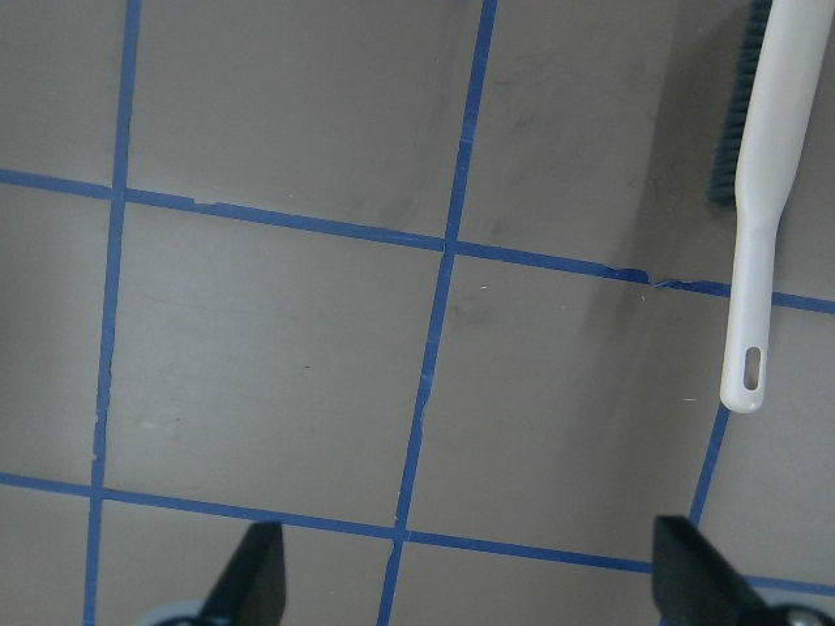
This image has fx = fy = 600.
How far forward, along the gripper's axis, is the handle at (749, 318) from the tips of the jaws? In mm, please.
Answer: 232
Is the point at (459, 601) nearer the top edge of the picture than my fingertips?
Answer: nope
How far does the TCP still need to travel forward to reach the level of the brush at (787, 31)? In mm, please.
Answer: 236
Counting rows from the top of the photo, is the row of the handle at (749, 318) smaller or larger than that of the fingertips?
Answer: smaller
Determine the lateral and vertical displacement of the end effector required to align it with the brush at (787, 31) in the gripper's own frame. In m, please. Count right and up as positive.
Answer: +0.218, +0.215
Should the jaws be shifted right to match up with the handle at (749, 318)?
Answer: yep
